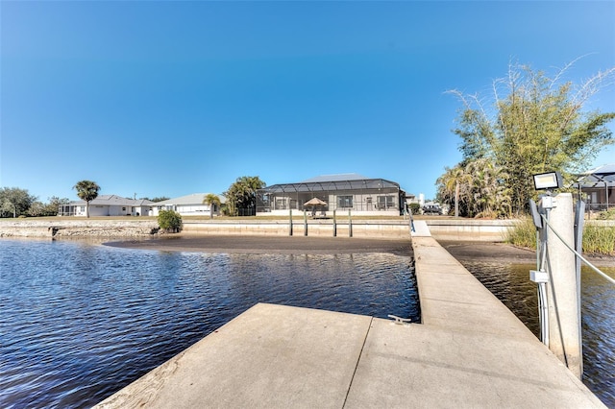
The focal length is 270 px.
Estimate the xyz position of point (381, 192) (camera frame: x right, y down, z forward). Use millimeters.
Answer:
(8632, -1411, 31719)

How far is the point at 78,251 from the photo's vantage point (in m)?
16.6

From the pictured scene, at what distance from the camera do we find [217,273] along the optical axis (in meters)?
9.48

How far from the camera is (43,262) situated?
1255 centimetres

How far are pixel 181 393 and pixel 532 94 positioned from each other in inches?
820

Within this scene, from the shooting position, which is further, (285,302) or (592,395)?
(285,302)

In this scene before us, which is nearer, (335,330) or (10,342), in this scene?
(335,330)

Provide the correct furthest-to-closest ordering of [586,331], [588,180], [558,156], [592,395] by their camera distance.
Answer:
[588,180] > [558,156] > [586,331] > [592,395]

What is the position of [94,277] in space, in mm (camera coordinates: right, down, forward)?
(-7191, 2483, 9125)

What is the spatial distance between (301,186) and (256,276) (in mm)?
25107

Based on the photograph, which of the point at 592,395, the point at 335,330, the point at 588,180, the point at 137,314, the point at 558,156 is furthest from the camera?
the point at 588,180

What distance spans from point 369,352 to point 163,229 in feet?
93.1

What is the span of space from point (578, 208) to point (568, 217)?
0.16 metres

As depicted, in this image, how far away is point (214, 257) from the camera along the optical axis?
12.9 meters

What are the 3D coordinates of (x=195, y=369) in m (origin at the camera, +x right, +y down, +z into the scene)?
(-0.98, 1.44, 2.36)

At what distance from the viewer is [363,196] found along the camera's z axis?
107 ft

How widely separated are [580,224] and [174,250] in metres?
17.1

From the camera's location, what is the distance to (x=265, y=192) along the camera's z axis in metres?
34.9

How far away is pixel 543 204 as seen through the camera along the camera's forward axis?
9.36 feet

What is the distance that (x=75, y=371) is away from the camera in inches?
138

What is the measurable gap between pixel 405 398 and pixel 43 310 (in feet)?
25.3

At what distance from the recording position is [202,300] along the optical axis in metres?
6.42

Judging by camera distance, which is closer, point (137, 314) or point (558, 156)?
point (137, 314)
